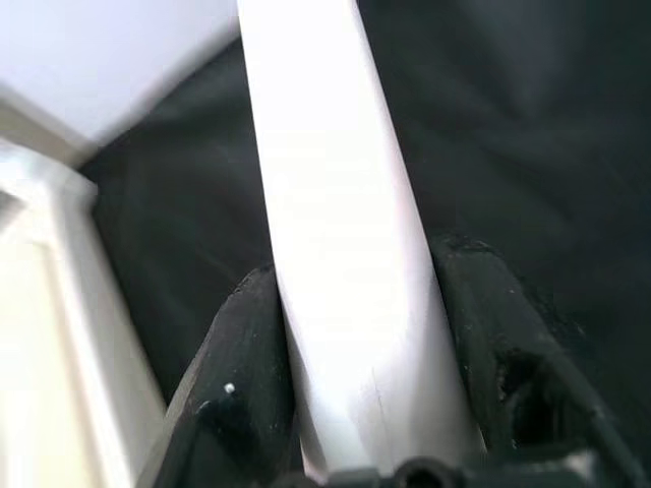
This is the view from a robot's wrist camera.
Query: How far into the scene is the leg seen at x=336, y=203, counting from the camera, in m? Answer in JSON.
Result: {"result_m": 0.085}
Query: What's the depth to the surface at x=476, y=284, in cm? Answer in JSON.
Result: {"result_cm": 6.8}
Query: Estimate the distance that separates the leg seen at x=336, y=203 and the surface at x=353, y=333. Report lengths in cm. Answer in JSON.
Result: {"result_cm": 2.7}
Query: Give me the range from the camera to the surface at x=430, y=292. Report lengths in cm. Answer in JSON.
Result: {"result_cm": 7.8}
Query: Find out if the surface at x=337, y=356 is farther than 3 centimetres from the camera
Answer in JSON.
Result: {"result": true}
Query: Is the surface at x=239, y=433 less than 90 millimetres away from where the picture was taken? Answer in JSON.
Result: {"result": true}
